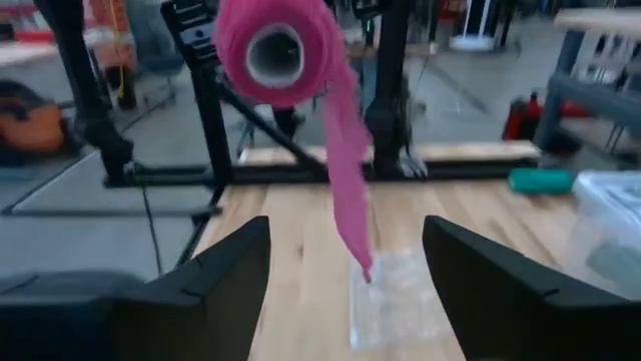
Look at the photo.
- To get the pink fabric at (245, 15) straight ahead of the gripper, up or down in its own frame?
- Shift up.
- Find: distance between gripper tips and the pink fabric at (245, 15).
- It measures 0.079 meters.
